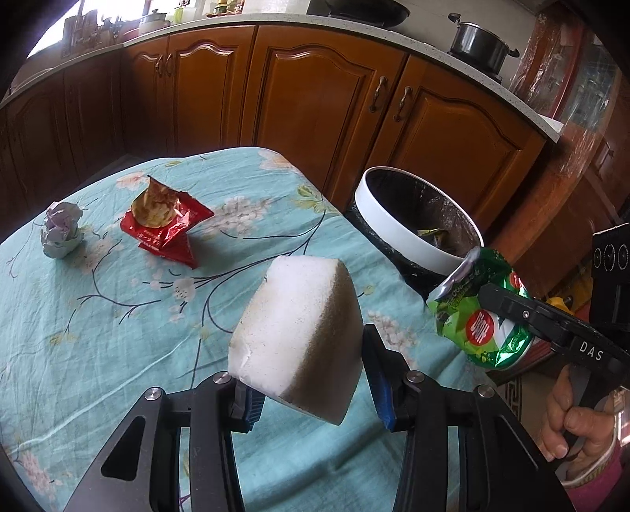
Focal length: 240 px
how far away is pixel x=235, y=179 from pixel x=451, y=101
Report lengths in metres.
Around 0.597 metres.
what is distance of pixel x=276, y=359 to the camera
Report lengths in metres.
Around 0.063 metres.
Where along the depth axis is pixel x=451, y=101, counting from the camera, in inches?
Around 18.2 inches.
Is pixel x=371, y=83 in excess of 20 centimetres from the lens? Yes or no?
Yes.
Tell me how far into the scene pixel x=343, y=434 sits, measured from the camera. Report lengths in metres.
Around 0.137 metres.
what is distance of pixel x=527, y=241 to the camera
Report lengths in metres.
Around 0.543 metres.
